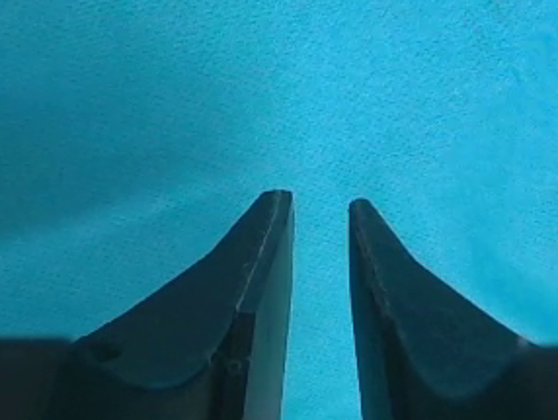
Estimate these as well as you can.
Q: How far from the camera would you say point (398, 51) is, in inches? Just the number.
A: 7.1
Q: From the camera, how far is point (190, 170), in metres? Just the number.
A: 0.182
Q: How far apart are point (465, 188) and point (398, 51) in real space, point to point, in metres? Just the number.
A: 0.045
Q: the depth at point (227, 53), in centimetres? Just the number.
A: 17.0
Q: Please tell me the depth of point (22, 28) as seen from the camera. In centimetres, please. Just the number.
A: 15.6
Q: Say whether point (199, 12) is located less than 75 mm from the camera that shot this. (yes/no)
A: no
